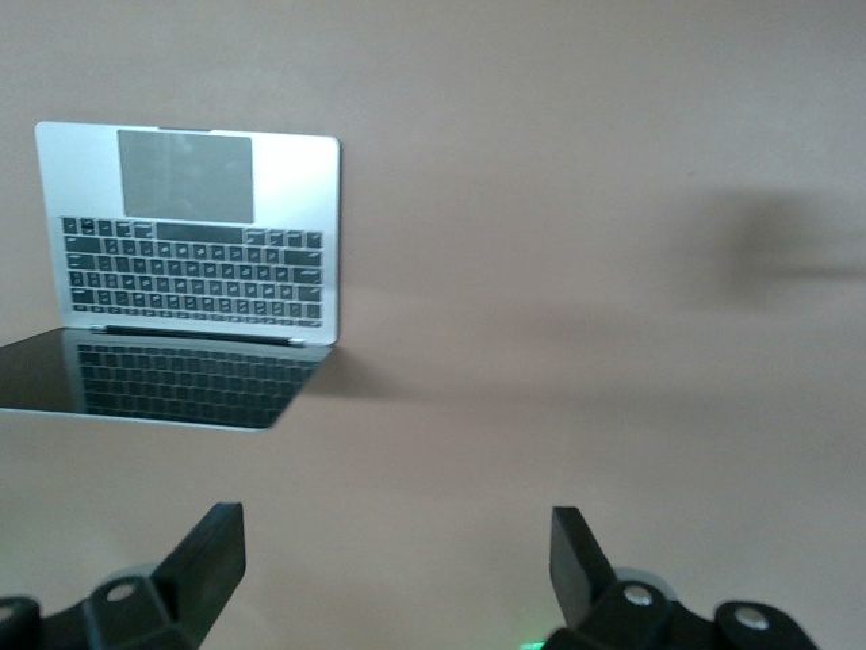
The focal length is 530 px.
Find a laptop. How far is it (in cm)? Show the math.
Position in the image: (194, 240)
Endpoints: (54, 269), (337, 286)
Size in the image = sqrt((337 - 54)^2 + (286 - 269)^2) = 284 px
True size ≈ 30.6 cm
Depth = focal length * true size / size in the image = 530 * 30.6 / 284 = 57.1 cm
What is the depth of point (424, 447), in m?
0.60
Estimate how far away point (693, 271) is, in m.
0.54
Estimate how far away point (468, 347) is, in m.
0.56
